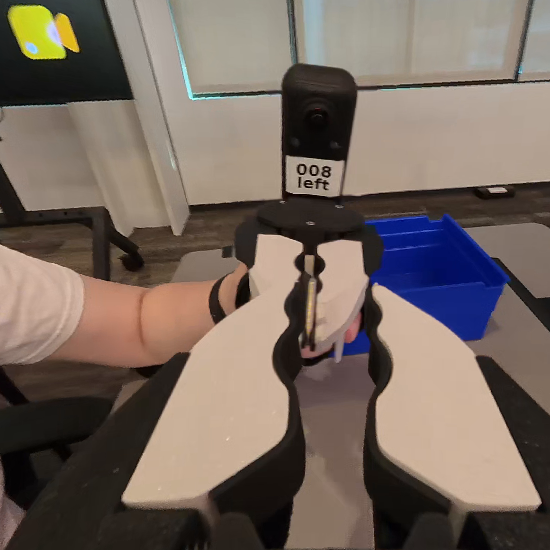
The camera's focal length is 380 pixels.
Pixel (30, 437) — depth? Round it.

About 57 centimetres.

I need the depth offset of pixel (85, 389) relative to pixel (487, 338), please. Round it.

By about 110 centimetres.

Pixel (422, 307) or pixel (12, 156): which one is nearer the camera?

Looks like pixel (422, 307).

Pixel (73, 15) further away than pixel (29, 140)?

No

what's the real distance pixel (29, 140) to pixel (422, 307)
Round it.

Close to 310 centimetres.

